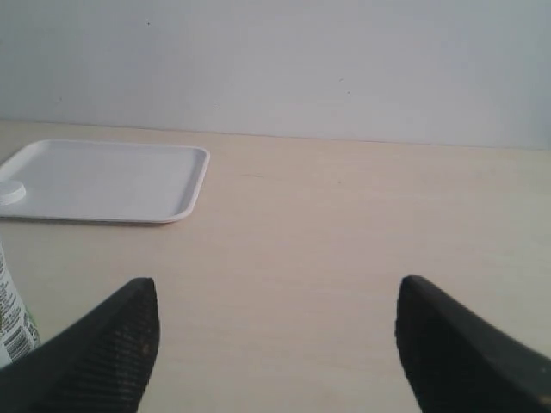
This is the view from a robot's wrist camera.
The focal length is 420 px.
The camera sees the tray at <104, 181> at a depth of 21.7 in.
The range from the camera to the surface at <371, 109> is 25.8 in.
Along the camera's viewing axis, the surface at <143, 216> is 19.2 in out.
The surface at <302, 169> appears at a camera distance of 23.7 in.
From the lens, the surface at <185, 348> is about 13.3 in away.
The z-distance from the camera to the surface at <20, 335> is 11.6 in.
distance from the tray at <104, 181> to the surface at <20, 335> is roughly 11.2 in
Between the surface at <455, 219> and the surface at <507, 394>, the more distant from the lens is the surface at <455, 219>.
